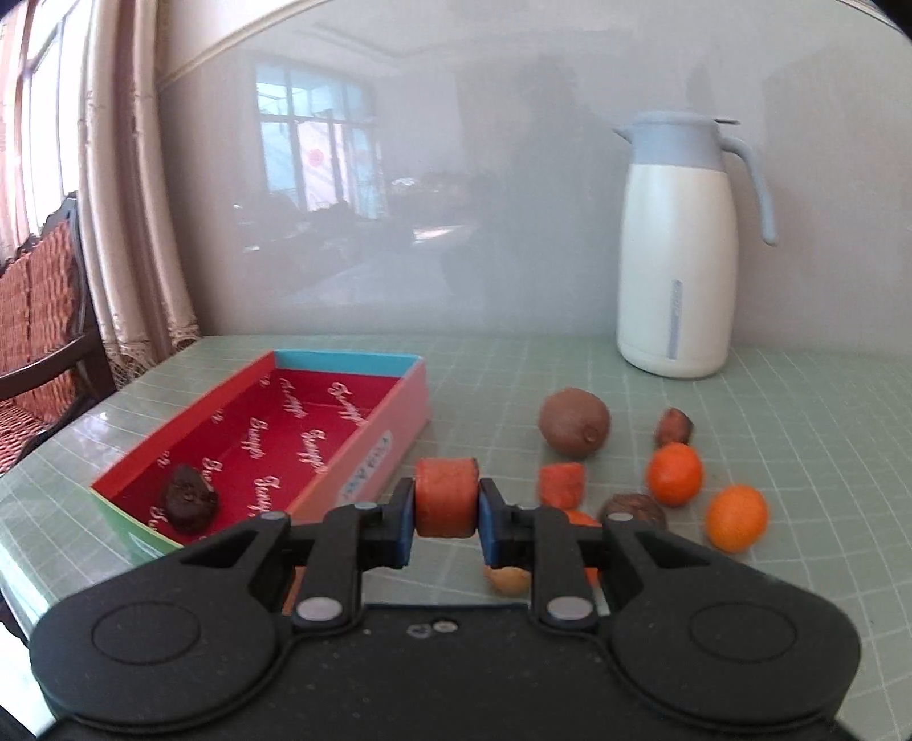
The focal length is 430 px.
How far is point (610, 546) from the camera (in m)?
0.079
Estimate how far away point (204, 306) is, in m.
0.705
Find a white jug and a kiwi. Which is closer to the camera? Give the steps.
White jug: pixel (679, 232), depth ~ 32.3 cm
Kiwi: pixel (574, 420), depth ~ 27.6 cm
Depths: 27.6 < 32.3
Closer to the camera: kiwi
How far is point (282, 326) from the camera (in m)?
0.663
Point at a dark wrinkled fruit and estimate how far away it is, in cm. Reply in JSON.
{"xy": [676, 428], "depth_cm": 27.2}
